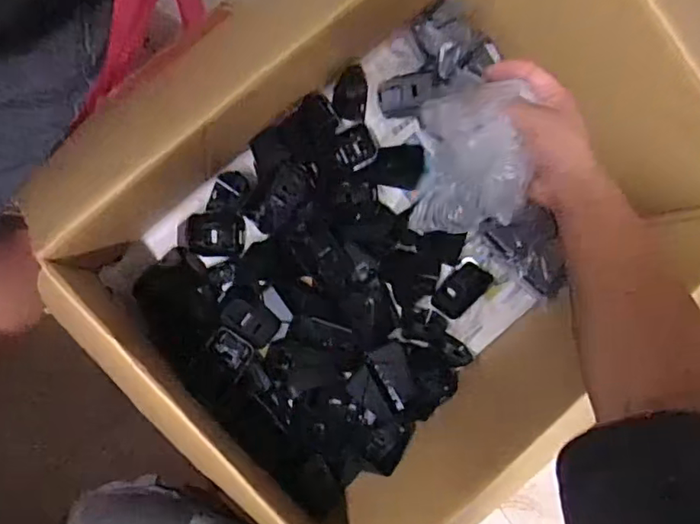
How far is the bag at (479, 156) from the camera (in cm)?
49.8
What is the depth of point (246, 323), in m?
0.592
